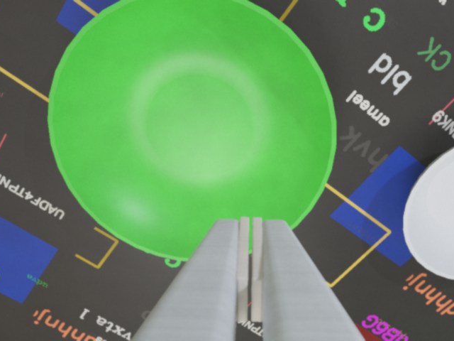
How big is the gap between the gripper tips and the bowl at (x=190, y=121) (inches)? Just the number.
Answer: 7.4
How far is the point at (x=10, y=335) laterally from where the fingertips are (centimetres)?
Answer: left: 24.2
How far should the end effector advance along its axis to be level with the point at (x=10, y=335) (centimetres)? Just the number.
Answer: 19.2
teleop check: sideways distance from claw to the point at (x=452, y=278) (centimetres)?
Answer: right: 16.0
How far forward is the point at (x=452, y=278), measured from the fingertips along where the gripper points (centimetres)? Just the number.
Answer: 15.5
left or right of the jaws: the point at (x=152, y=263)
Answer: left
